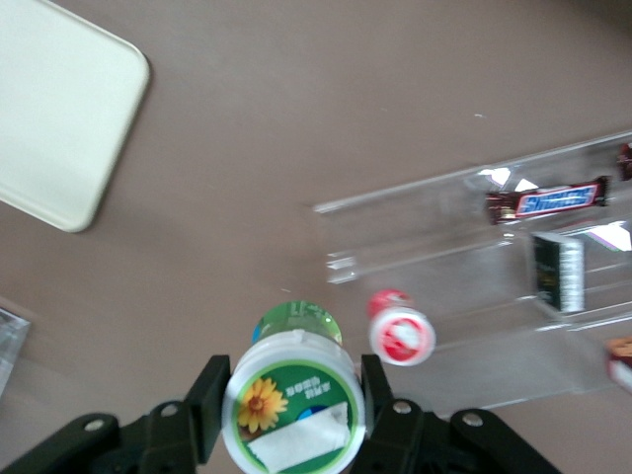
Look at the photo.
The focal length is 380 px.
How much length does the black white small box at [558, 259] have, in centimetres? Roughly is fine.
8 cm

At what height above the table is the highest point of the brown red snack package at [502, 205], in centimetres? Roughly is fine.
5 cm

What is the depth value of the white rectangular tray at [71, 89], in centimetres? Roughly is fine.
50 cm

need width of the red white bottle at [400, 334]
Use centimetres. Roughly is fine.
6 cm

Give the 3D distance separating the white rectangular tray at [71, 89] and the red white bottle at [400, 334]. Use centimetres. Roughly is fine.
52 cm

